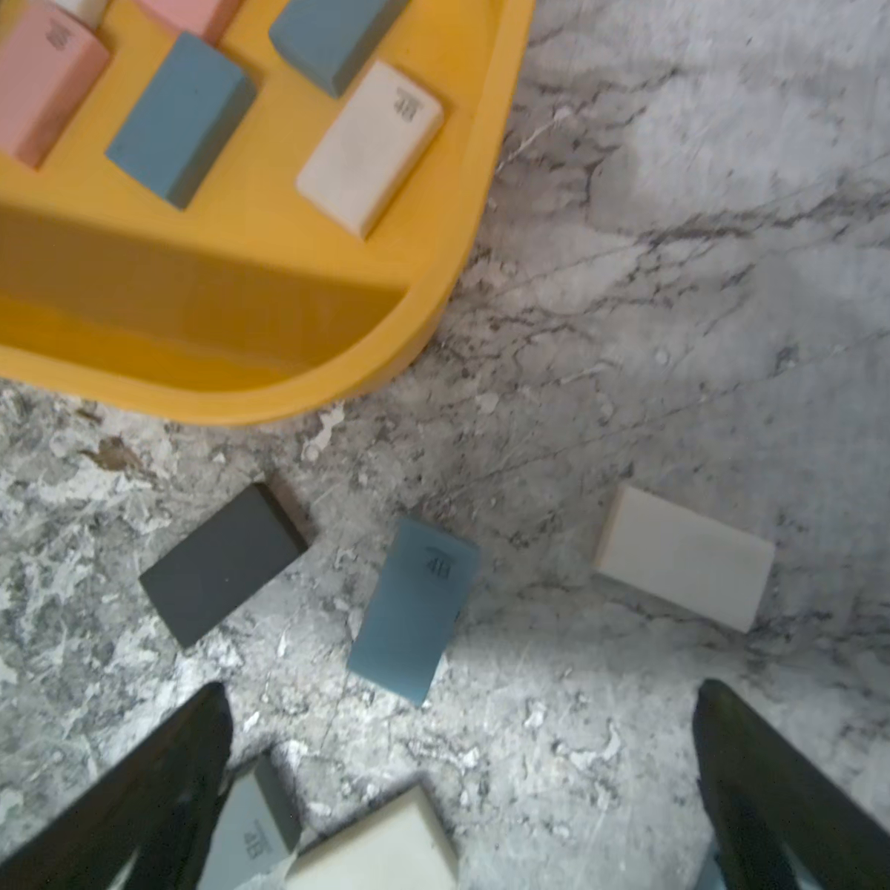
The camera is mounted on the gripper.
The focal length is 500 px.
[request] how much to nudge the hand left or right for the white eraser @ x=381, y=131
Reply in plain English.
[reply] Centering the tool tip on the white eraser @ x=381, y=131 calls for a sideways translation of 2.7 centimetres left.
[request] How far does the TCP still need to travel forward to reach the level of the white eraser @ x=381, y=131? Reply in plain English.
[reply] The approach-axis offset between the TCP and the white eraser @ x=381, y=131 is 11.0 centimetres.
